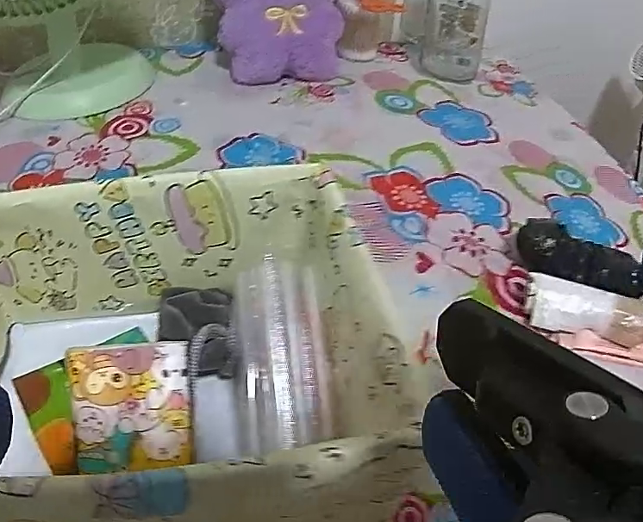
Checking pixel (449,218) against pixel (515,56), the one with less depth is pixel (449,218).
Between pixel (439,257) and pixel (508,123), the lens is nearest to pixel (439,257).
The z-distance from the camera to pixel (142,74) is 52.2 cm.
